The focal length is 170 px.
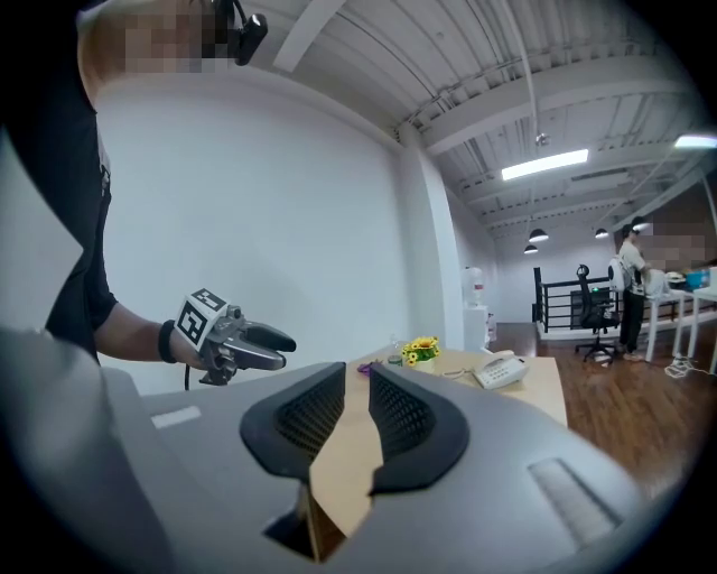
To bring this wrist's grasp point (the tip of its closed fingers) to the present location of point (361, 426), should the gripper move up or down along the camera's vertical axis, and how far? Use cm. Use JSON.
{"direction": "down", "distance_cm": 39.4}

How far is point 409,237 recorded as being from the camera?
1492 mm

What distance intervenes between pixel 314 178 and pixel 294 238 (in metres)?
0.420

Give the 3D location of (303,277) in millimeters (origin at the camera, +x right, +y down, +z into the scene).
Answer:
(-288, -33, 840)

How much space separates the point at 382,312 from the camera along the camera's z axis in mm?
1187

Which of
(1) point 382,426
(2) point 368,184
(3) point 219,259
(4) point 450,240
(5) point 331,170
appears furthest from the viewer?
(4) point 450,240

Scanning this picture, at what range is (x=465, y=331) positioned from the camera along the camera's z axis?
5.629 ft

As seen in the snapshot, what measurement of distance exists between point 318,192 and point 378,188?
58.5 centimetres

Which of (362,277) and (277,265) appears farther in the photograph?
(362,277)

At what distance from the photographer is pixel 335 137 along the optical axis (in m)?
1.049

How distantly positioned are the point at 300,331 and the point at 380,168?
145.8cm

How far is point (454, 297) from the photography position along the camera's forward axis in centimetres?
146.4

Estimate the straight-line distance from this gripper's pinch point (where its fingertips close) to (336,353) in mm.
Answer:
893

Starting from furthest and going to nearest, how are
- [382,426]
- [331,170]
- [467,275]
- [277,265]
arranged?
[467,275] > [331,170] > [277,265] > [382,426]

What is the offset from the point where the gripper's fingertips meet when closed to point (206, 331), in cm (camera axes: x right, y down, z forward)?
(-21.6, 1.6, 8.7)

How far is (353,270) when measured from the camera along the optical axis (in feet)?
3.449

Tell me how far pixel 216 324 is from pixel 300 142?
1.169m

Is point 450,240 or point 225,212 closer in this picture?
point 225,212

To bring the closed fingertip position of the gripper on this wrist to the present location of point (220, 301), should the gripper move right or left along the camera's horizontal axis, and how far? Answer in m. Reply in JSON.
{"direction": "left", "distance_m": 0.234}

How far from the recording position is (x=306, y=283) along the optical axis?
0.849m

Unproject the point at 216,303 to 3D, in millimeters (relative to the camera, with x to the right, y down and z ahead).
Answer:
(-237, 32, 232)

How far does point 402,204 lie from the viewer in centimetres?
149.6

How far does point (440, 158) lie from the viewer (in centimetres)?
200.8

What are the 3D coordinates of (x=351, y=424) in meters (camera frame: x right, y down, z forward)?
(-0.026, 0.449, 0.451)

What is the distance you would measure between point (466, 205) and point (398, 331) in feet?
10.503

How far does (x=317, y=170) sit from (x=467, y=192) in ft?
10.557

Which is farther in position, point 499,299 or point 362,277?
point 499,299
